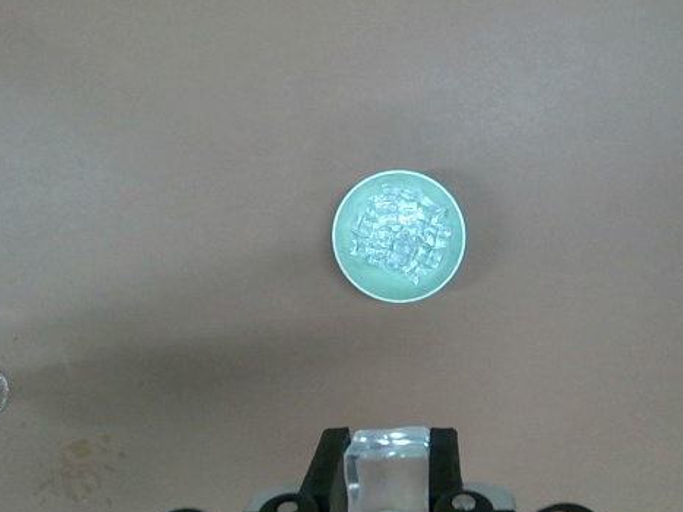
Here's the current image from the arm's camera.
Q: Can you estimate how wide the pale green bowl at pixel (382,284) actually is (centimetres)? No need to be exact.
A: 13
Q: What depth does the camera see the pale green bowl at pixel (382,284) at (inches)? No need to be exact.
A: 24
